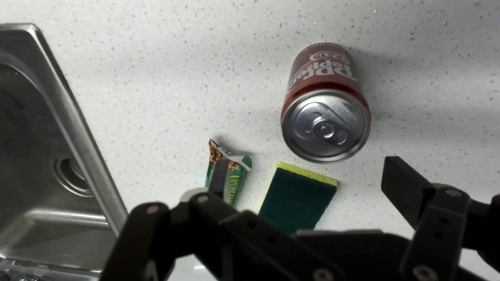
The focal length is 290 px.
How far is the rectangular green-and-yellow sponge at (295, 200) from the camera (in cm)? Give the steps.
Physical span ≈ 7.0 cm
Edges: (268, 190), (324, 211)
Span in pixels = √((324 - 268)² + (211 - 190)²) = 60 px
Depth = focal length × physical span / span in pixels = 290 × 7.0 / 60 = 33.8 cm
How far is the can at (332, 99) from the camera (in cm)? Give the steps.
Physical span ≈ 4.9 cm
Edges: (280, 118), (361, 90)
Span in pixels = √((361 - 280)² + (118 - 90)²) = 86 px
Depth = focal length × physical span / span in pixels = 290 × 4.9 / 86 = 16.5 cm
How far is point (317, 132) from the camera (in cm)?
17.2
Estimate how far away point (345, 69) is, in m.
0.190
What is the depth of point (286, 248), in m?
0.080
